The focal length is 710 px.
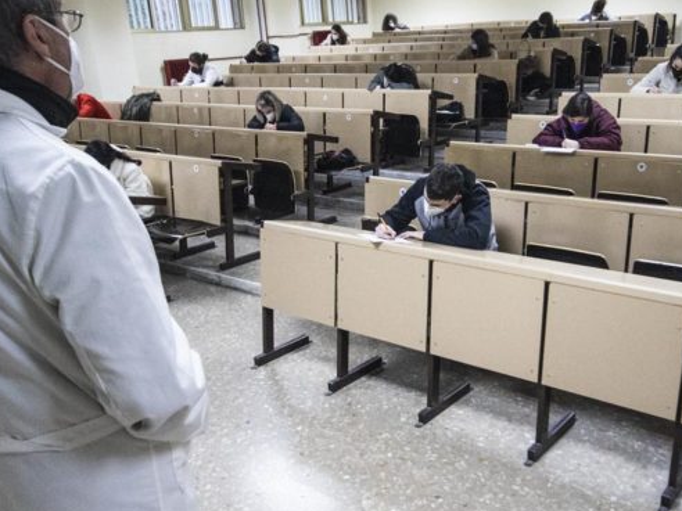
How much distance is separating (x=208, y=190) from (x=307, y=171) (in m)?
0.86

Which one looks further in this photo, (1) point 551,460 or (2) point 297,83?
(2) point 297,83

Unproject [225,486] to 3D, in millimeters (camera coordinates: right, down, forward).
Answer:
(-421, 847, 2577)

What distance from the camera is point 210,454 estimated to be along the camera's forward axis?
9.14ft

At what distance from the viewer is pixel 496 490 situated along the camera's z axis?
248 centimetres

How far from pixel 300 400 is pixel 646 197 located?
2.20 meters

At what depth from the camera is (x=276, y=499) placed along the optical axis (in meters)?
2.49

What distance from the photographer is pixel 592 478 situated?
2520mm

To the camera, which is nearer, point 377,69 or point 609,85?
point 609,85

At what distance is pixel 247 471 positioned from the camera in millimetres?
2665

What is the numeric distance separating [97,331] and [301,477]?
192 cm

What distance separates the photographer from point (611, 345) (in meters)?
2.40

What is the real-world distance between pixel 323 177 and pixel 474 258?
4.74 m

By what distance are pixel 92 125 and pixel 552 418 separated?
5.65 m

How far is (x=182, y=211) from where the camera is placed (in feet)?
16.4

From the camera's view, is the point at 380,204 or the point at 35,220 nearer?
the point at 35,220

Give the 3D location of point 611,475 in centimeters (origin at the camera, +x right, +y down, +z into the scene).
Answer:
(98, 80, 253)

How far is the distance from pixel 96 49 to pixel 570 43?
263 inches

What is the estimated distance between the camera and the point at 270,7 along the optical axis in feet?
46.0

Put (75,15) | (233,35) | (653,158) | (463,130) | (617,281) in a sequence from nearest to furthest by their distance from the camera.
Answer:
(75,15) → (617,281) → (653,158) → (463,130) → (233,35)

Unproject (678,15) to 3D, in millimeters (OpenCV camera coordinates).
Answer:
(6276, -4440, 13297)

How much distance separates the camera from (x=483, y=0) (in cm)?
1583

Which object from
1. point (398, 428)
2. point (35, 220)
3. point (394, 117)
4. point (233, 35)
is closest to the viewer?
point (35, 220)
